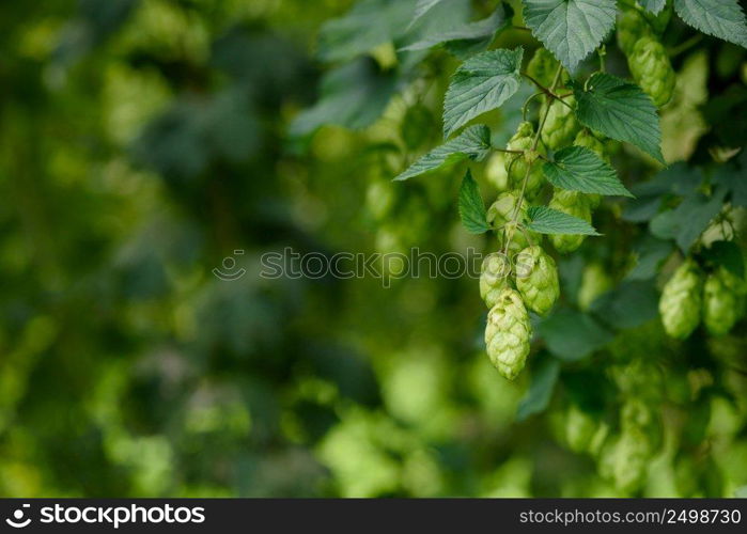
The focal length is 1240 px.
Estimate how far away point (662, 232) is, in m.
0.647
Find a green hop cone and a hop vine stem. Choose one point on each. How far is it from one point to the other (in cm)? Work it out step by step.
Green hop cone: at (508, 334), depth ≈ 52.3 cm
Hop vine stem: at (529, 166), depth ≈ 54.7 cm
Offset in the image plane ≈ 7.4 cm
Depth offset = 54.7 - 52.3 = 2.4 cm
Straight-line distance = sqrt(offset in the image plane^2 + depth offset^2) = sqrt(7.4^2 + 2.4^2) = 7.8 cm
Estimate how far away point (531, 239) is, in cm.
54.5
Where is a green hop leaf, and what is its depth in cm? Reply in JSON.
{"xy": [453, 152], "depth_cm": 53.8}
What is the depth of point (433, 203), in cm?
77.9
